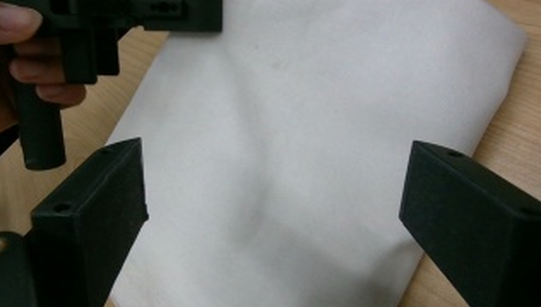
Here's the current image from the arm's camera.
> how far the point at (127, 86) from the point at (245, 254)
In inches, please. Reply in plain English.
The 3D distance between the point at (127, 86) and the point at (245, 254) comes to 9.5 inches.
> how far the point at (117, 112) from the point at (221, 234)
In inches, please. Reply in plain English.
The 3D distance between the point at (117, 112) and the point at (221, 234) comes to 7.8 inches.
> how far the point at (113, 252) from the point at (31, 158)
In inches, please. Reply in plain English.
The 3D distance between the point at (113, 252) and the point at (31, 158) comes to 7.6 inches.
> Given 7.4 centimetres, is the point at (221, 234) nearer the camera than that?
Nope.
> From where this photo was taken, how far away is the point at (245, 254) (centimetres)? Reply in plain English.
The estimated depth of the point at (245, 254) from the camera is 17.0 centimetres.
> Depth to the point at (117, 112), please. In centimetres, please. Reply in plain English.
The camera is separated from the point at (117, 112) by 32.4 centimetres.
